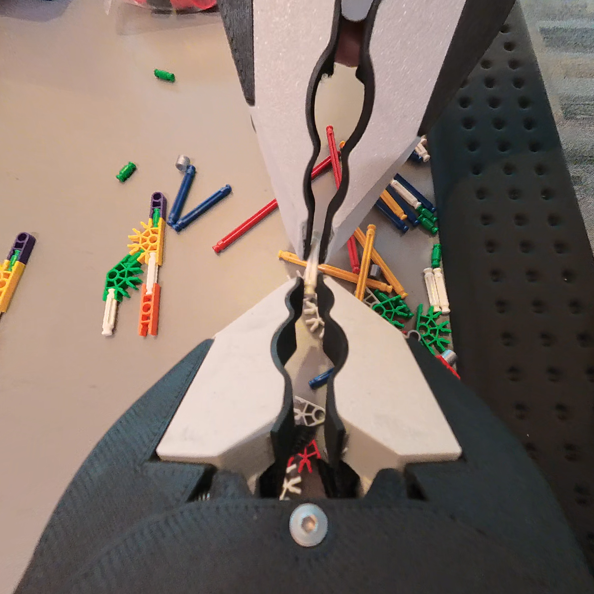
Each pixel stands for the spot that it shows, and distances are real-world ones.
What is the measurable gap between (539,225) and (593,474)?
0.157 m

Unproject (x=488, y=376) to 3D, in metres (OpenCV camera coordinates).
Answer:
(0.118, 0.049, 0.180)

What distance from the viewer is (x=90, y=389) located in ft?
0.680

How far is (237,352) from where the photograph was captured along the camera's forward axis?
90 mm

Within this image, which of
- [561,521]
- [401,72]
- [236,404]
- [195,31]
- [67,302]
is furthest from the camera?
[195,31]

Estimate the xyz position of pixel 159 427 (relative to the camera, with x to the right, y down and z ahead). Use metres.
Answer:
(-0.030, 0.029, 0.069)

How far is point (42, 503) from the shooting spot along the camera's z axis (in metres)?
0.186

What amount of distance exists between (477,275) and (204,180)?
0.220 metres

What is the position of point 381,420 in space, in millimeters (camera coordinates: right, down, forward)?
(19, 28, 68)

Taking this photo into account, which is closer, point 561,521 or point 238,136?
point 561,521

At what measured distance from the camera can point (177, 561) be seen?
44 mm

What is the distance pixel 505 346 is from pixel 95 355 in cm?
26.9

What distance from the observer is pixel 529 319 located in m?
0.188

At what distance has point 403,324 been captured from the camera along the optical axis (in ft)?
0.691

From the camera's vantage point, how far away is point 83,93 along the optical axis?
298 mm

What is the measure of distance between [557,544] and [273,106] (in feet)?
0.438

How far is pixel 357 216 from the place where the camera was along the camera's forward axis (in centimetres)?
13.1

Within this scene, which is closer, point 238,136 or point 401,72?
point 401,72

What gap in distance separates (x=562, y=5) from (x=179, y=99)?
265.2 centimetres

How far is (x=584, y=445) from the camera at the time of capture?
0.531ft

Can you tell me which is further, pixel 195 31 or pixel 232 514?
pixel 195 31

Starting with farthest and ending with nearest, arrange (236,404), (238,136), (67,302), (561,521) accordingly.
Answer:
(238,136)
(67,302)
(236,404)
(561,521)

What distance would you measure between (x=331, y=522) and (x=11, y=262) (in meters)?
0.290
